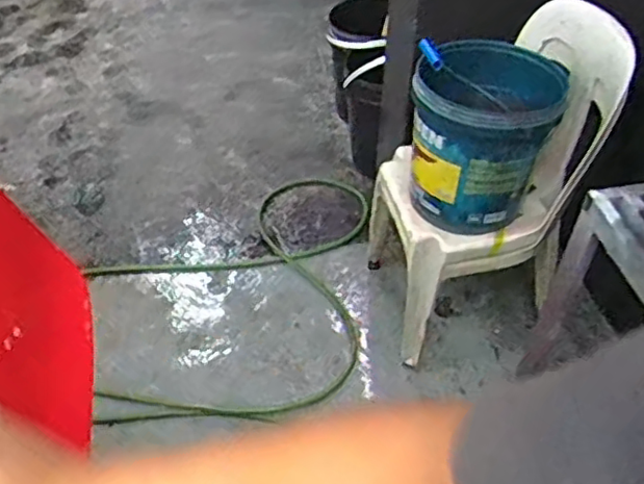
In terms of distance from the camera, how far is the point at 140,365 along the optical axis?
1824 mm

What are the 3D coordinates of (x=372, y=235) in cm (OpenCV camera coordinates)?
(14.9, -1.8, 193.8)

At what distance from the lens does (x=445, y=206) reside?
147.4cm

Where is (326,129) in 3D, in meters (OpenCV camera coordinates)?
(0.016, -0.430, 2.552)

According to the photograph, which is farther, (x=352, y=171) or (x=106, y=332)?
(x=352, y=171)

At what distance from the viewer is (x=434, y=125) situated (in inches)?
53.29

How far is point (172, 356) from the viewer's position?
1.841 meters

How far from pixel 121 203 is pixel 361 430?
1.987 meters

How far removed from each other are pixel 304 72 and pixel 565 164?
1.590 meters

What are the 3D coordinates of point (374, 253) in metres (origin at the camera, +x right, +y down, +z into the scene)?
(0.159, 0.035, 2.037)

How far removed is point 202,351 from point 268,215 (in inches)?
20.97

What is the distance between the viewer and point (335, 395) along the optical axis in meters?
1.748

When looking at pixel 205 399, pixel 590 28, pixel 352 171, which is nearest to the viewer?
pixel 590 28

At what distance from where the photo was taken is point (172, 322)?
192.2 centimetres

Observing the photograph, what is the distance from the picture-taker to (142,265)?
6.801ft

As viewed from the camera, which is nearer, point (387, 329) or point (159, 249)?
point (387, 329)

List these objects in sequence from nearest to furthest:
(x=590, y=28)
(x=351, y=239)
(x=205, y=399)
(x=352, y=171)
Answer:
1. (x=590, y=28)
2. (x=205, y=399)
3. (x=351, y=239)
4. (x=352, y=171)

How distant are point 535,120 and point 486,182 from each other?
0.159 meters

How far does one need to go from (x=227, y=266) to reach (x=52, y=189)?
0.756m

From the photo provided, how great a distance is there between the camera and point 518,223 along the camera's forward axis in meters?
1.499

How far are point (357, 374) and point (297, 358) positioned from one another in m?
0.171

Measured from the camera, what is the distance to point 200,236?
215.2 cm

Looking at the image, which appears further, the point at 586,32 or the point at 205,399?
the point at 205,399
